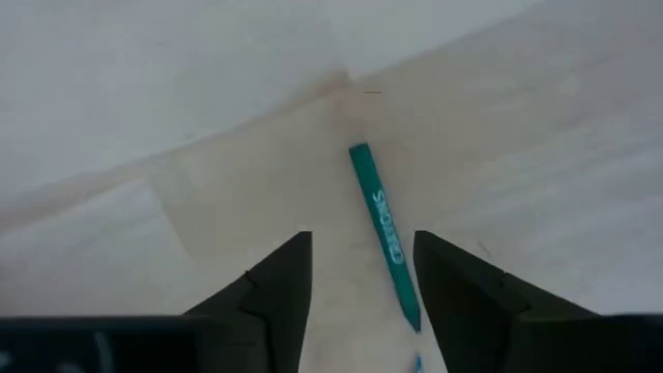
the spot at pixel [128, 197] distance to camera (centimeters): 13.9
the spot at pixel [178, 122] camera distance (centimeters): 12.9
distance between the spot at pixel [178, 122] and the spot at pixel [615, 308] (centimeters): 20.4
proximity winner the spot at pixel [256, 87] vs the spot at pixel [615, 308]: spot at pixel [256, 87]
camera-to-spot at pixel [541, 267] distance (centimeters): 14.4
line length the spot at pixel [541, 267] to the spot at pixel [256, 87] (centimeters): 14.0
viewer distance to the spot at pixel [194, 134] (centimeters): 13.1
